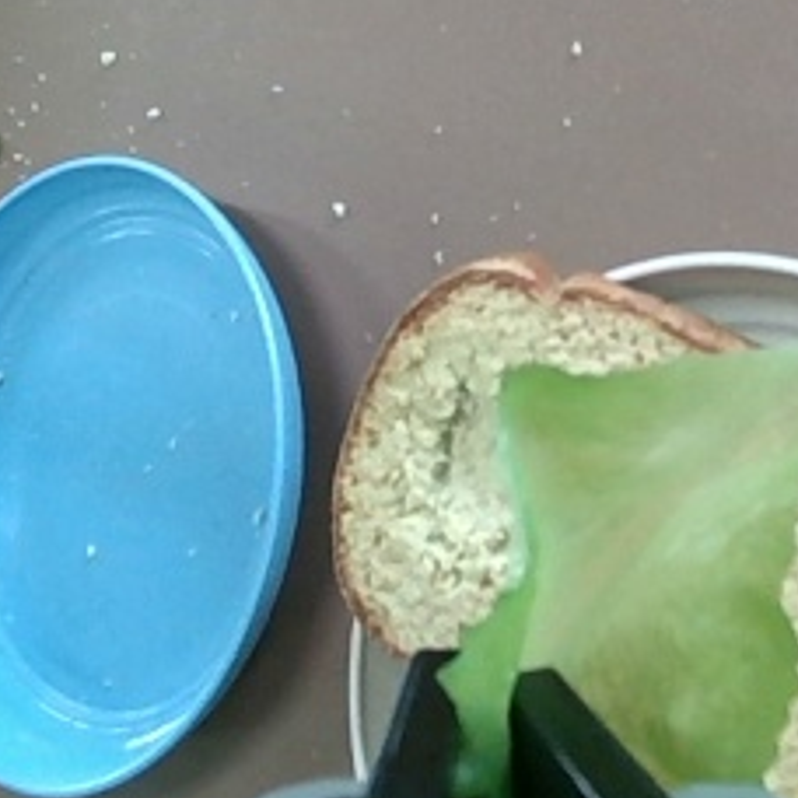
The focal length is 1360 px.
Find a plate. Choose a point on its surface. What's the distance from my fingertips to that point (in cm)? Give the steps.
Where the fingertips would meet: pixel (511, 736), depth ~ 16.4 cm
Plate: pixel (89, 484), depth ~ 45.2 cm
Forward = object depth - fingertip depth = 45.2 - 16.4 = 28.8 cm
Right of the fingertips ~ -16.0 cm
Down from the fingertips ~ 2.1 cm
Straight-line distance = sqrt(forward**2 + right**2 + down**2) = sqrt(28.8**2 + (-16.0)**2 + 2.1**2) = 33.0 cm
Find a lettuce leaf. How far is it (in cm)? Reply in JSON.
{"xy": [656, 474], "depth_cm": 16.6}
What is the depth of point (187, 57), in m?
0.470
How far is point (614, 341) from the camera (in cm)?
30.8
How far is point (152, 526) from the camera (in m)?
0.431
